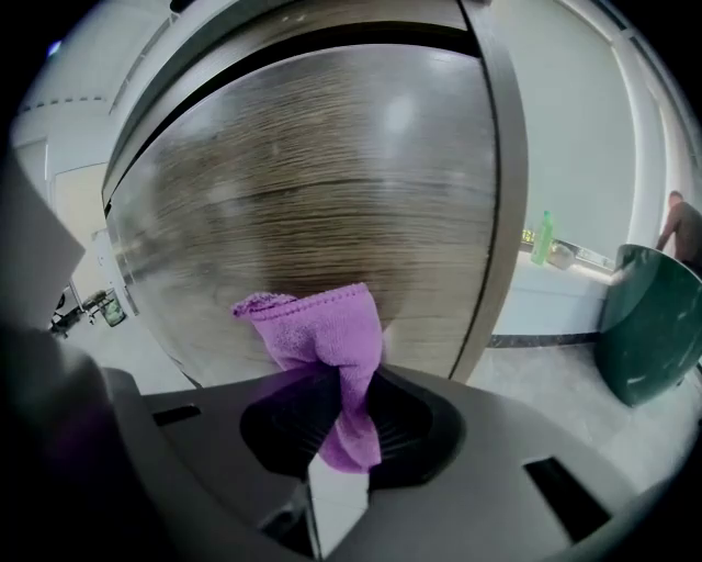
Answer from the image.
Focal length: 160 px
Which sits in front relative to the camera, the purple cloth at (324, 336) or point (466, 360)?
the purple cloth at (324, 336)
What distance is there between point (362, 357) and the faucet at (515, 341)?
No faucet in view, so I can't say.
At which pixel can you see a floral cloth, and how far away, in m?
This photo doesn't show any floral cloth.
